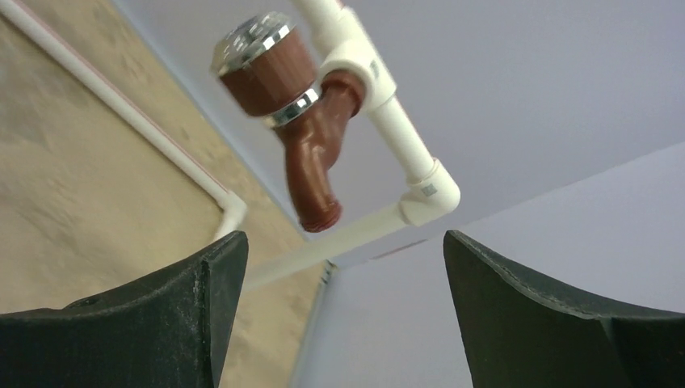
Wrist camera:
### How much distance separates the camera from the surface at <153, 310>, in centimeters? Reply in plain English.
The distance between the lens and the surface at <153, 310> is 7.8 centimeters.

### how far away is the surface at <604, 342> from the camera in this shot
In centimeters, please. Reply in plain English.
From the lens, the surface at <604, 342> is about 5.6 centimeters away.

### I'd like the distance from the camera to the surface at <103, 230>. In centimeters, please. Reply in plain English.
The surface at <103, 230> appears at a camera distance of 42.4 centimeters.

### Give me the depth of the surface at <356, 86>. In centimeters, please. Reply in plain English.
The surface at <356, 86> has a depth from the camera of 20.3 centimeters.

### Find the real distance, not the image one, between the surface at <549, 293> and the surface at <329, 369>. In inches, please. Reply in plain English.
Measured in 3D, the distance from the surface at <549, 293> to the surface at <329, 369> is 24.5 inches.

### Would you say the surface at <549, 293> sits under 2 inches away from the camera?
no

